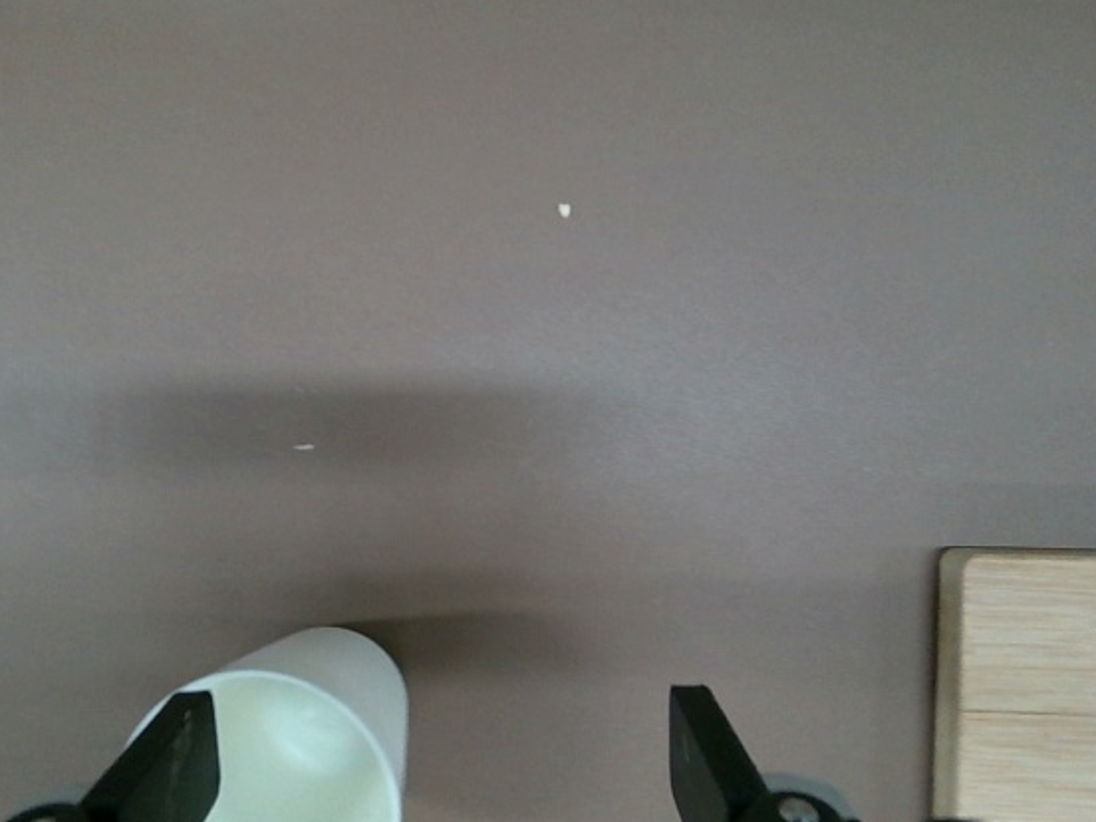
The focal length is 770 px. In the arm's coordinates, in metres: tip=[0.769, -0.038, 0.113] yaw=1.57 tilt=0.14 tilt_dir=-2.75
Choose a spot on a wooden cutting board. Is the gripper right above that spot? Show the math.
Wooden cutting board: pixel (1029, 711)
Going straight down, the gripper lands at: (478, 593)
Gap right in the image ≈ 0.184 m
Gap up in the image ≈ -0.038 m
Image right, in the arm's axes = (cos(yaw), sin(yaw)) = (cos(1.57), sin(1.57)) = (0.001, 1.000)
Image up, in the arm's axes = (-sin(yaw), cos(yaw)) = (-1.000, 0.001)
Move = gap right × image right + gap up × image up = 0.184 × (0.001, 1.000) + (-0.038) × (-1.000, 0.001) = (0.038, 0.184) m
Goal = tip + move = (0.769, -0.038) + (0.038, 0.184) = (0.807, 0.146) m
Length of the move = √(0.038² + 0.184²) = 0.188 m
Lined up (within 0.02 m)? 0.188 ≥ 0.02, so no
